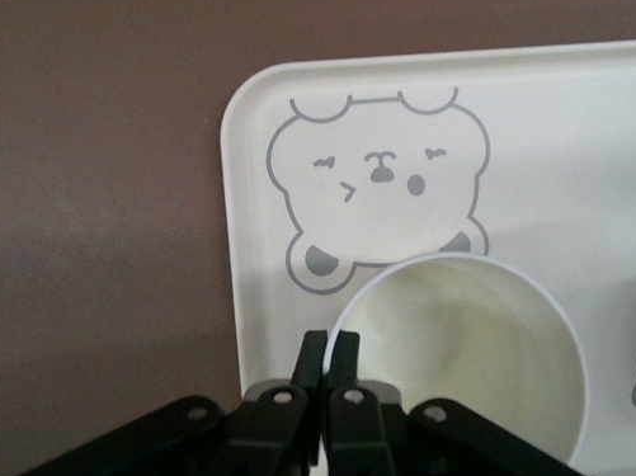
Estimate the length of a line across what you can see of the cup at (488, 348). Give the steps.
True size: about 9.7 cm
Edge pixels: (351, 304), (584, 380)
Size in pixels = sqrt((584 - 351)^2 + (380 - 304)^2) = 245 px
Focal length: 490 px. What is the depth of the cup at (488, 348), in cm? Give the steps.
Depth = focal length * true size / size in pixels = 490 * 9.7 / 245 = 19.4 cm
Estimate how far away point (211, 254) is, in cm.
22.5
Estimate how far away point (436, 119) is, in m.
0.230
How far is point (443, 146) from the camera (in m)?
0.230
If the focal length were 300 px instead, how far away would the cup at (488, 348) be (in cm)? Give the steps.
Depth = focal length * true size / size in pixels = 300 * 9.7 / 245 = 11.9 cm
